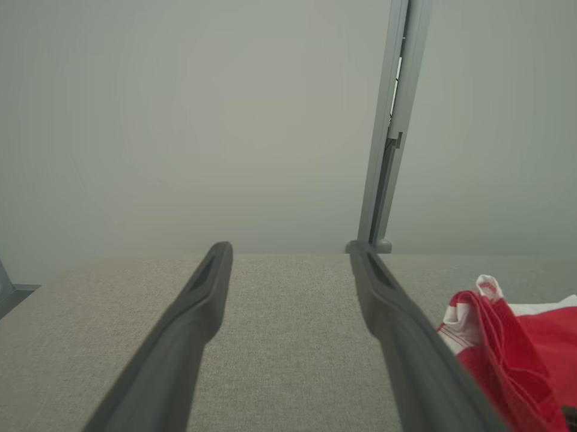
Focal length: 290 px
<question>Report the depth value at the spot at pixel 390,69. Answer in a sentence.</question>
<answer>Seen from the camera, the spot at pixel 390,69 lies at a depth of 23.1 in.</answer>
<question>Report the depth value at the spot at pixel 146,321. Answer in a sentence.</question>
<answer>Seen from the camera, the spot at pixel 146,321 lies at a depth of 11.7 in.</answer>
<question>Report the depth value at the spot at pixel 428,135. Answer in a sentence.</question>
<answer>Seen from the camera, the spot at pixel 428,135 lies at a depth of 25.1 in.</answer>
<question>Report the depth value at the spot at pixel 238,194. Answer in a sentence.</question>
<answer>Seen from the camera, the spot at pixel 238,194 lies at a depth of 27.2 in.</answer>
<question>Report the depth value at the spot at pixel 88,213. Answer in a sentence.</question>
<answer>Seen from the camera, the spot at pixel 88,213 lies at a depth of 28.4 in.</answer>
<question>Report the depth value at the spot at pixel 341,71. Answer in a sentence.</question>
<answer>Seen from the camera, the spot at pixel 341,71 lies at a depth of 23.1 in.</answer>
